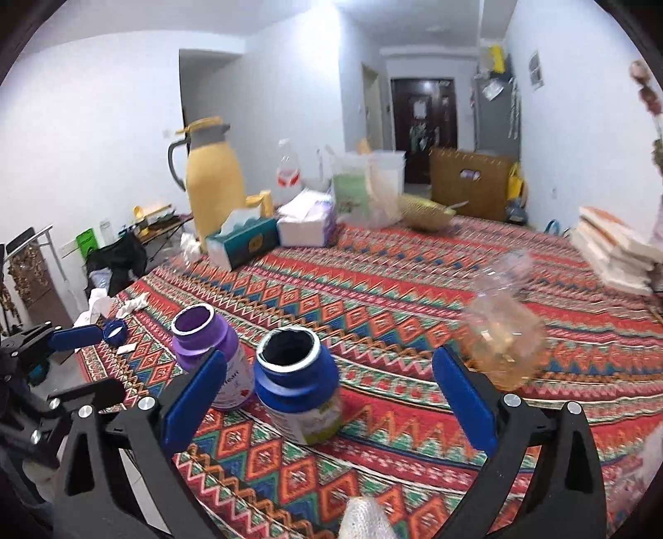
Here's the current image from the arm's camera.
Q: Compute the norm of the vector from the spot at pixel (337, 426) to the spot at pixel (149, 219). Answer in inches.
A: approx 99.9 in
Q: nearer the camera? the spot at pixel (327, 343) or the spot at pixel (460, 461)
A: The spot at pixel (460, 461) is in front.
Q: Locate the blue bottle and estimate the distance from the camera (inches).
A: (298, 386), 5.8 in
